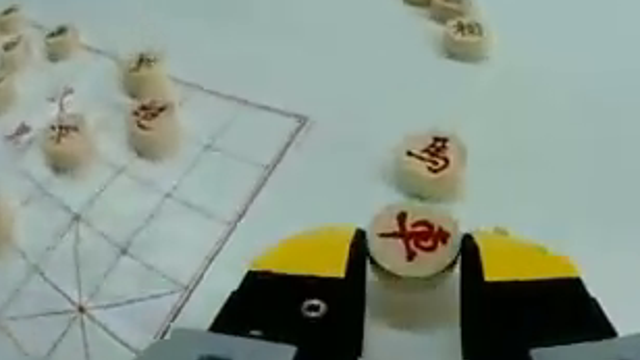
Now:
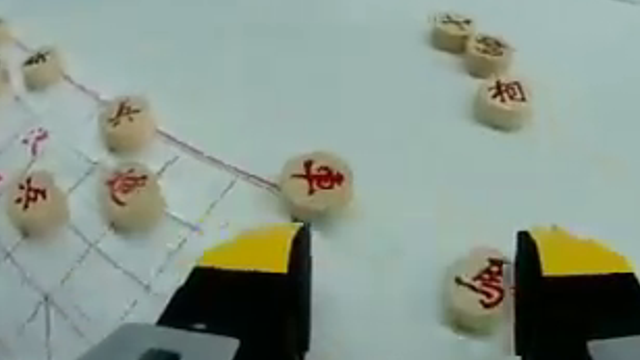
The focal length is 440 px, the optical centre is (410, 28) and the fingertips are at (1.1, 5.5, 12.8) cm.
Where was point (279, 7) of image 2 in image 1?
out of view
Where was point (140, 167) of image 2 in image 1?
[160, 101]
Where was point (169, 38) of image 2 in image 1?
[175, 8]
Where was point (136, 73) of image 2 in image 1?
[148, 37]
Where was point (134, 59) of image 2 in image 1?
[145, 26]
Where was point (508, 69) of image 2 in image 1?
[469, 13]
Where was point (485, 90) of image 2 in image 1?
[448, 30]
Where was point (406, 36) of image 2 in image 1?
out of view
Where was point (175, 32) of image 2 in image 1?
[179, 3]
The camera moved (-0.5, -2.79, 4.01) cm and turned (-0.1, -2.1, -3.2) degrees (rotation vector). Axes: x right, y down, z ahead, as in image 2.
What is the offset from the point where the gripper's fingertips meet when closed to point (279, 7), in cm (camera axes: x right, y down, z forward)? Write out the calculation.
Match in image 1: out of view, so can't triangulate
Depth by eye ≈ 27.6 cm
Right of the camera ≈ -8.4 cm
Down from the camera ≈ -1.4 cm
From the fingertips = (right, down, depth) − fingertips = (-8.4, -1.4, 27.6) − (1.1, 5.5, 12.8) = (-9.5, -6.9, 14.8) cm
Between the fingers? no
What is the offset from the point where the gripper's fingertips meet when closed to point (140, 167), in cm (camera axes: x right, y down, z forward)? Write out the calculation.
Match in image 1: (160, 101)
Lens distortion: too large to triangulate
Depth by eye ≈ 14.0 cm
Right of the camera ≈ -10.4 cm
Down from the camera ≈ 5.3 cm
From the fingertips = (right, down, depth) − fingertips = (-10.4, 5.3, 14.0) − (1.1, 5.5, 12.8) = (-11.5, -0.2, 1.2) cm
Between the fingers? no
